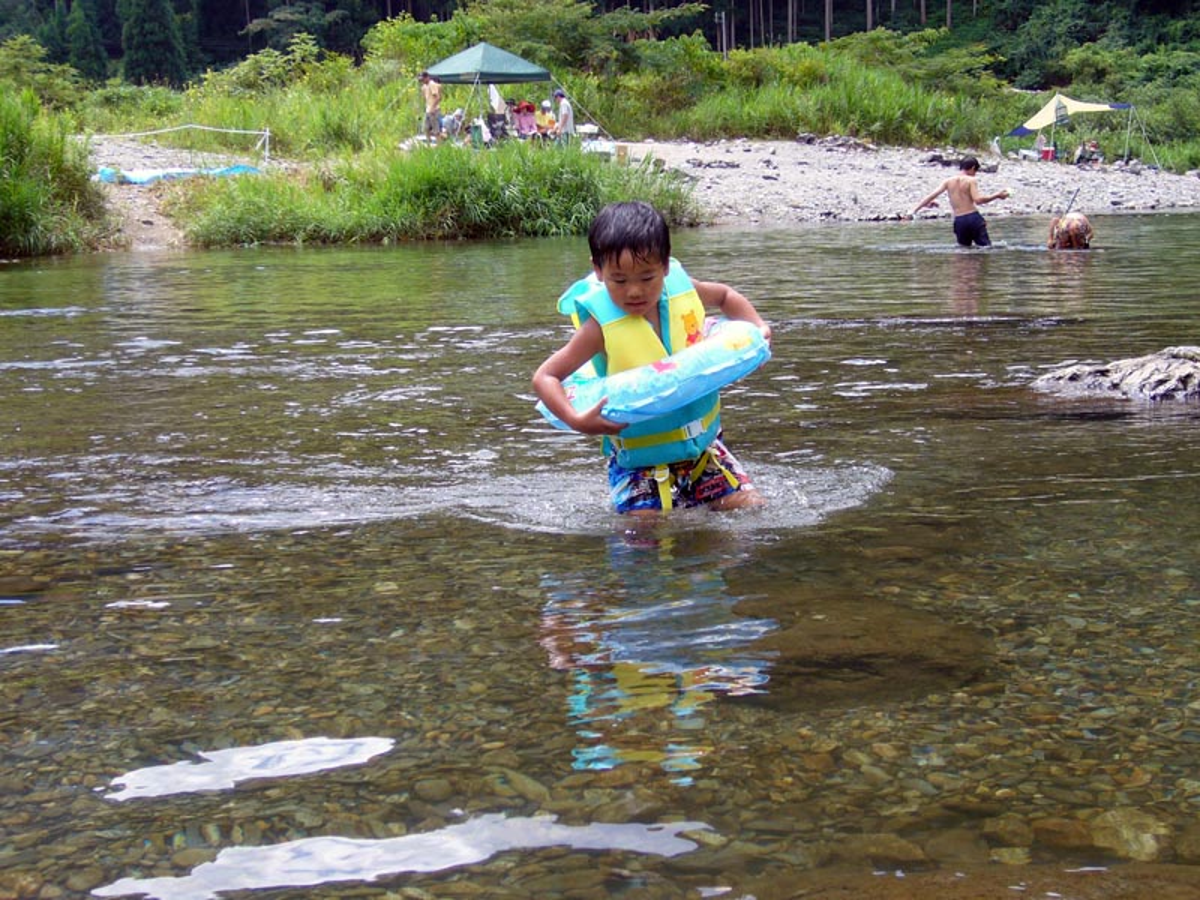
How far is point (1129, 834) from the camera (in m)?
2.125
